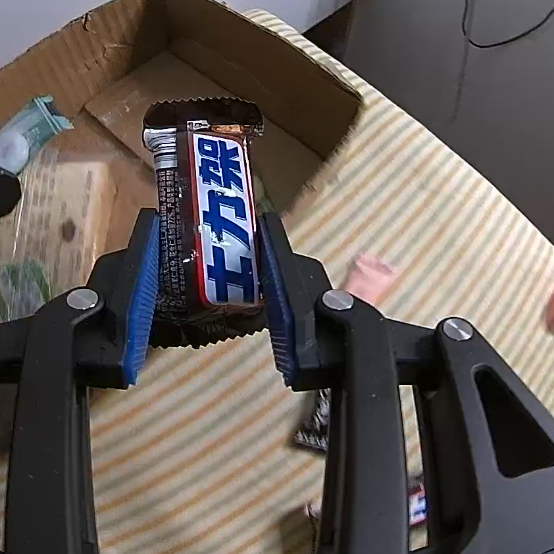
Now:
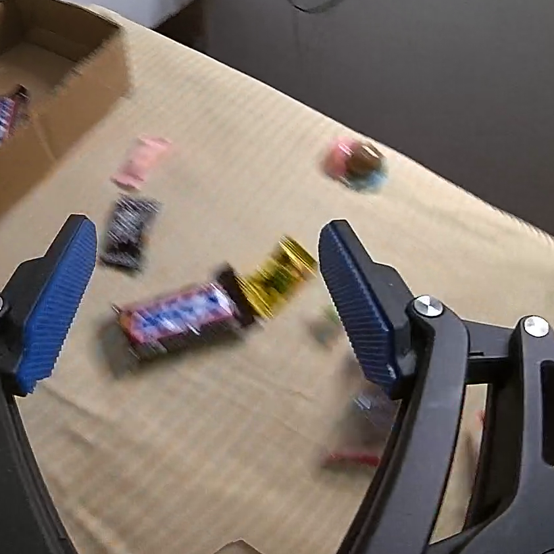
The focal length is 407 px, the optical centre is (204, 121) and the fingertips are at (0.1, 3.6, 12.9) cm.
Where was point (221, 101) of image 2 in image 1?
[448, 208]
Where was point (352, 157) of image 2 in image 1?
out of view
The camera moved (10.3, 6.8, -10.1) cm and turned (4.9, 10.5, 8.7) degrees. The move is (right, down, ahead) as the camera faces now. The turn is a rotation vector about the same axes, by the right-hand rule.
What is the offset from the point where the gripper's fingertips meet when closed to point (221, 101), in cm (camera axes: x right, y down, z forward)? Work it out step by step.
Same point in image 1: (448, 208)
Lens distortion: too large to triangulate
Estimated depth ≈ 33.1 cm
Right of the camera = (x - centre x) · depth / focal length = (221 - 204) · 33.1 / 407 = 1.4 cm
Down from the camera = (y - centre y) · depth / focal length = (101 - 121) · 33.1 / 407 = -1.6 cm
From the fingertips = (right, down, depth) - fingertips = (1.4, -1.6, 33.1) - (0.1, 3.6, 12.9) = (1.3, -5.2, 20.2) cm
Between the fingers? no
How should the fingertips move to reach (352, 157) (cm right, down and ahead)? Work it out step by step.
Same point in image 1: out of view, so can't triangulate
Estimated depth ≈ 27.7 cm
Right of the camera ≈ 10.6 cm
Down from the camera ≈ 2.6 cm
From the fingertips = (right, down, depth) - fingertips = (10.6, 2.6, 27.7) - (0.1, 3.6, 12.9) = (10.5, -1.0, 14.8) cm
Between the fingers? no
